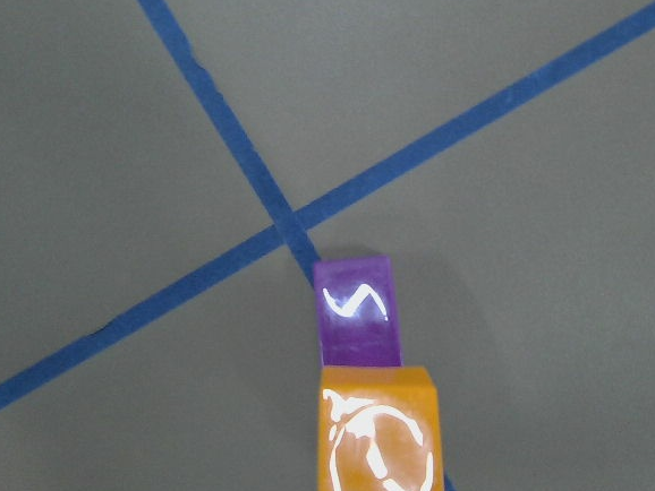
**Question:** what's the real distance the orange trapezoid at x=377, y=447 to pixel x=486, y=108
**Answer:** 0.154 meters.

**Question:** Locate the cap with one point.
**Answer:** Not in the image.

